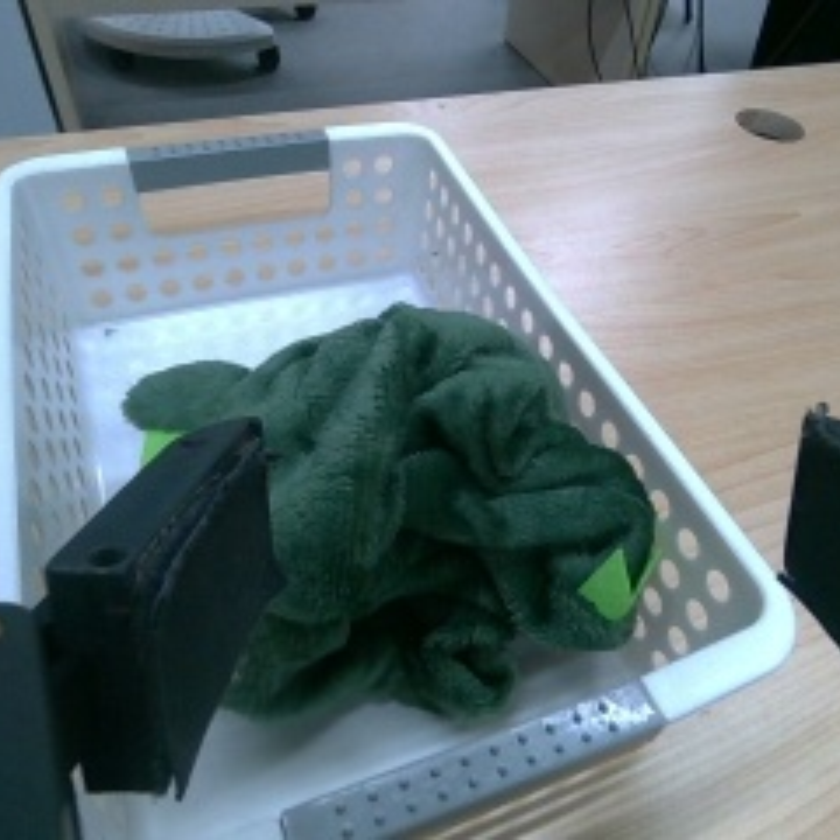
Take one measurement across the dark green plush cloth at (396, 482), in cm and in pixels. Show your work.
True size: about 11.5 cm
Endpoints: (342, 329), (478, 712)
Apparent size = sqrt((478 - 342)^2 + (712 - 329)^2) = 406 px
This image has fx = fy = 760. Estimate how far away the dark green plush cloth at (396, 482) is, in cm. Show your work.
Depth = focal length * true size / apparent size = 760 * 11.5 / 406 = 21.5 cm
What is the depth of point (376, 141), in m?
0.322
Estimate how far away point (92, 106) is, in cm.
163.3
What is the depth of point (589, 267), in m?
0.398
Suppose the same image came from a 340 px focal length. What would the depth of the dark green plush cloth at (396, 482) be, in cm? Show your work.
Depth = focal length * true size / apparent size = 340 * 11.5 / 406 = 9.6 cm
